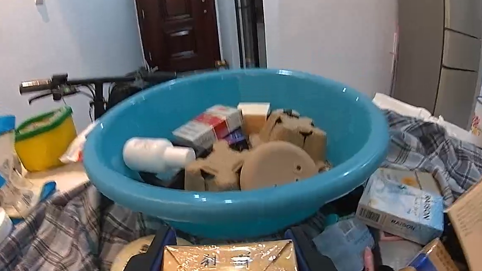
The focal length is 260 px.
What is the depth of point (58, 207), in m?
0.269
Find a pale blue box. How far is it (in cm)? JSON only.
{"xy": [403, 209], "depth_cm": 19.4}
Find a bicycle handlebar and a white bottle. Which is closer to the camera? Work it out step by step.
Bicycle handlebar: at (82, 81), depth ≈ 62.0 cm
White bottle: at (155, 155), depth ≈ 28.0 cm
Compare the depths: 28.0 < 62.0
Closer to the camera: white bottle
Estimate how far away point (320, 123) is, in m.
0.357
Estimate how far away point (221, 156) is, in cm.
27.3
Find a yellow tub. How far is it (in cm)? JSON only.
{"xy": [42, 142], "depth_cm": 37.6}
